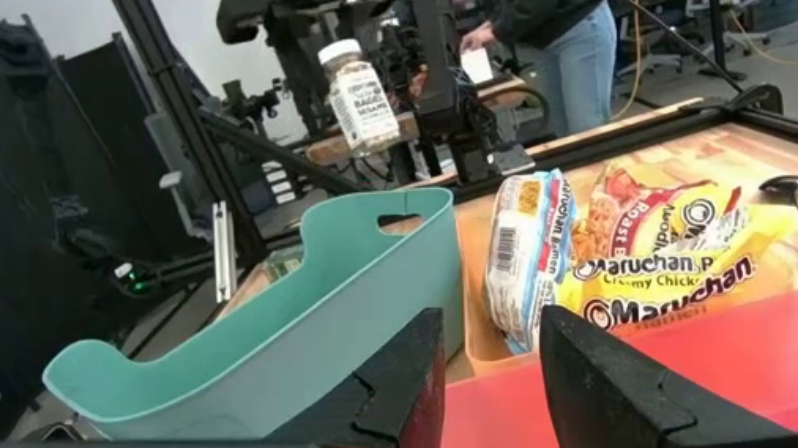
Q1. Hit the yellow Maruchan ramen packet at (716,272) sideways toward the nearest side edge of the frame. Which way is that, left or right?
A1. right

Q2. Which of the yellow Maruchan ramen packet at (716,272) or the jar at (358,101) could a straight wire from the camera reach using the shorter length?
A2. the yellow Maruchan ramen packet

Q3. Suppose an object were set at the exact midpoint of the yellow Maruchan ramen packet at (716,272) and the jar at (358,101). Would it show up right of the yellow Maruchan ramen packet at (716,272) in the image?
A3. no

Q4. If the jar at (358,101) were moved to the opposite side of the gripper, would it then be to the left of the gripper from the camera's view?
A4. no

